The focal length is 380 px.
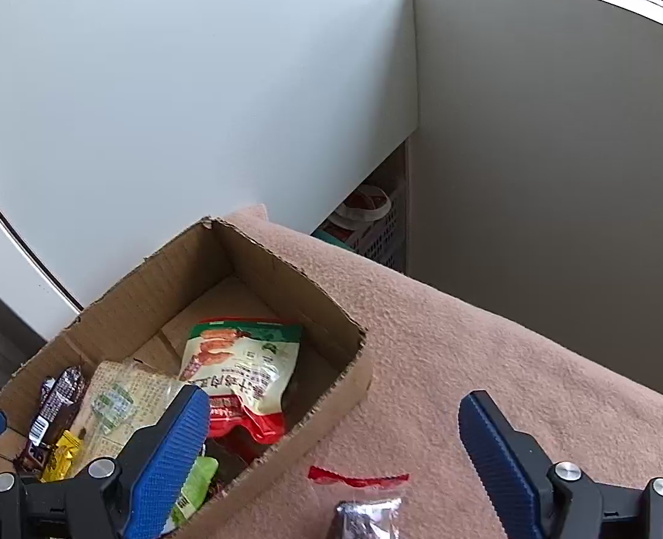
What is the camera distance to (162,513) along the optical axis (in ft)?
0.226

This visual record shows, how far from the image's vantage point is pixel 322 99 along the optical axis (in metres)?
0.453

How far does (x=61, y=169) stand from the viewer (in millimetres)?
229

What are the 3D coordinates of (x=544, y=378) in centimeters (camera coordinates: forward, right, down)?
(22.9, 15.2, 7.5)

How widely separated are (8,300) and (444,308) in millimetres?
347

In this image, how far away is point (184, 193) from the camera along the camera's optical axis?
0.344 m

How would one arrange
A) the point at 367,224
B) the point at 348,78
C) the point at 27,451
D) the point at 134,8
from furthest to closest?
the point at 367,224 → the point at 348,78 → the point at 134,8 → the point at 27,451

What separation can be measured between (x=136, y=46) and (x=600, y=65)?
1.916 feet

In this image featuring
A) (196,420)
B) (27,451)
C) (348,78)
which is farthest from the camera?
(348,78)

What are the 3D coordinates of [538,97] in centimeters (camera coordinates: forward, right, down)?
(49.6, 33.1, -28.2)

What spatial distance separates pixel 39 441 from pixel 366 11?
23.63 inches

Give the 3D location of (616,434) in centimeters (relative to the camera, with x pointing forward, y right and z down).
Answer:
(18.8, 20.1, 11.1)

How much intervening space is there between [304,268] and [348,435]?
15.0cm

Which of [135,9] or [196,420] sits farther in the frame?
[135,9]

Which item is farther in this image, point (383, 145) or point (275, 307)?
point (383, 145)

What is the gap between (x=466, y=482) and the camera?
0.195 m

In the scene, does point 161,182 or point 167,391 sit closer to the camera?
point 167,391

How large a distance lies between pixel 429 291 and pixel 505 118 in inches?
17.61

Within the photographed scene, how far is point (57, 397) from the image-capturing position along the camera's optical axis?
0.681 feet

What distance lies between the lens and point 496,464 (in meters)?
0.077

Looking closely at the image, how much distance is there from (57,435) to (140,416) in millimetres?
79

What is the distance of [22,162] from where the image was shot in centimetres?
19.8

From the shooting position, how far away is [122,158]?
0.273 m
